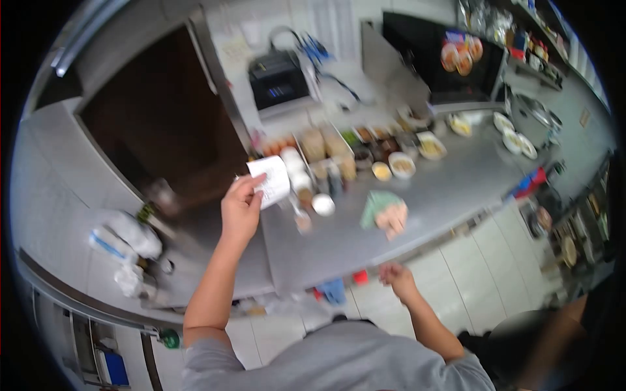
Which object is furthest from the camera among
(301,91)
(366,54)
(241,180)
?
(366,54)

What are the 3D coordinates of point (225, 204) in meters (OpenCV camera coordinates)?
(-0.152, 0.007, 0.314)

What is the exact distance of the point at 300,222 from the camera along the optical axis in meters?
0.719

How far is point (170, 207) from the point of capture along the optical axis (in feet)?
2.858

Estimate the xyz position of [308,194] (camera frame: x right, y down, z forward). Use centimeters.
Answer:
(-2.5, -2.3, 73.7)

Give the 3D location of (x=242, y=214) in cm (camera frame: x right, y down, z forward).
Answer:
(-12.0, 2.3, 31.3)

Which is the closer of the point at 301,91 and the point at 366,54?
the point at 301,91

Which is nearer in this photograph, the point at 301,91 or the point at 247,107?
the point at 301,91

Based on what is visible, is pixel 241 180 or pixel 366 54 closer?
pixel 241 180

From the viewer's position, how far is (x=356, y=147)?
0.816 meters

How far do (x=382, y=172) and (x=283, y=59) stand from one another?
1.910ft

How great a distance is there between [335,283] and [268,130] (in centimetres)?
66.9

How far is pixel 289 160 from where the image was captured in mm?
837

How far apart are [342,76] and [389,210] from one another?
569 millimetres

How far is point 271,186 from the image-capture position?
38.4 centimetres

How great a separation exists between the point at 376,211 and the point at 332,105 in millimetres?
481

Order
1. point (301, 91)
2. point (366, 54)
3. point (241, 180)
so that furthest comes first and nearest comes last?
point (366, 54)
point (301, 91)
point (241, 180)

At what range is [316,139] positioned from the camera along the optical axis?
698mm

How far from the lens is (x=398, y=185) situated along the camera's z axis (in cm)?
80.1

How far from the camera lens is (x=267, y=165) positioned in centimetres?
37.0

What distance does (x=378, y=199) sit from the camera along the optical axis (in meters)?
0.727

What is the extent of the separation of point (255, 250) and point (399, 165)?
66.6cm

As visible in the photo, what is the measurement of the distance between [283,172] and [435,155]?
78.0 cm
